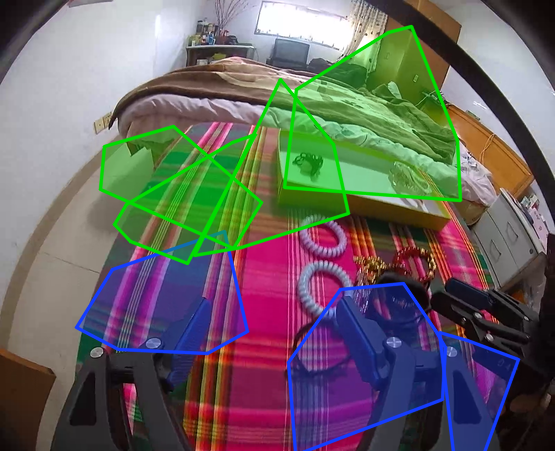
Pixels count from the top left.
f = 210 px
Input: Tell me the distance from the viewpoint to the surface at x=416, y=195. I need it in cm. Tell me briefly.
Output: Depth: 29.6 centimeters.
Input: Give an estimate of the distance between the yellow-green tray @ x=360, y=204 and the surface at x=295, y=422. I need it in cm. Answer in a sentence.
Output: They're about 23.2 centimeters apart.
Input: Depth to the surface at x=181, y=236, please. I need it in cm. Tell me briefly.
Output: About 19.2 centimeters.
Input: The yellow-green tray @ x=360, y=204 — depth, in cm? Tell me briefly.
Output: Somewhere near 23.8 centimeters.
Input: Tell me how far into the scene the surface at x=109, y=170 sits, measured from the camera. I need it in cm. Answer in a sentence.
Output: Its depth is about 98.0 centimeters.
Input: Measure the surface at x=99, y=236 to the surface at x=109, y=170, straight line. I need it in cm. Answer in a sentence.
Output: I'd say 56.1 centimeters.
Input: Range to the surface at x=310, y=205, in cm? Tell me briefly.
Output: Depth: 24.2 centimeters.
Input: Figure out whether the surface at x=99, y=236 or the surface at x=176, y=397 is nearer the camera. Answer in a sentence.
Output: That would be the surface at x=176, y=397.
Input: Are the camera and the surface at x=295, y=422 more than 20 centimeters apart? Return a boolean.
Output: False
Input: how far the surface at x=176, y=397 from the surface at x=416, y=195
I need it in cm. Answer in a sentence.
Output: It's about 40.5 centimeters.
